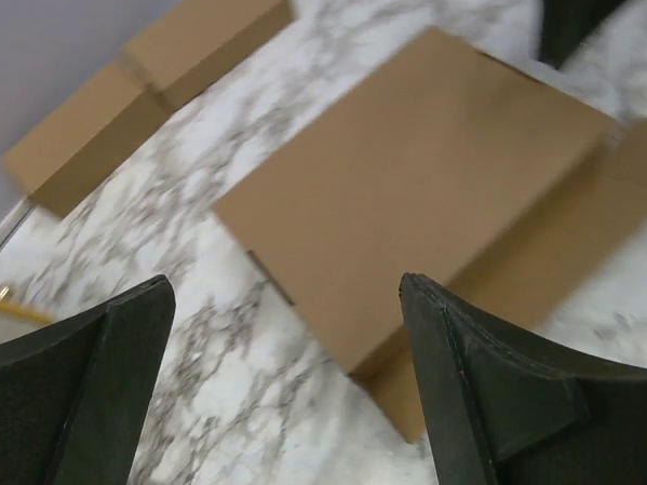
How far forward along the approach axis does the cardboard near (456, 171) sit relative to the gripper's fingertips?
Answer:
Approx. 14.8 cm.
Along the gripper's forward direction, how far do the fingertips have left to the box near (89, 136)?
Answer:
About 30.1 cm, forward only.
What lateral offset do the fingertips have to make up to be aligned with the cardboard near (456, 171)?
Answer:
Roughly 11.6 cm right for the cardboard near (456, 171).
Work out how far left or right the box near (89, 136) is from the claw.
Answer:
23.3 cm left, more or less.
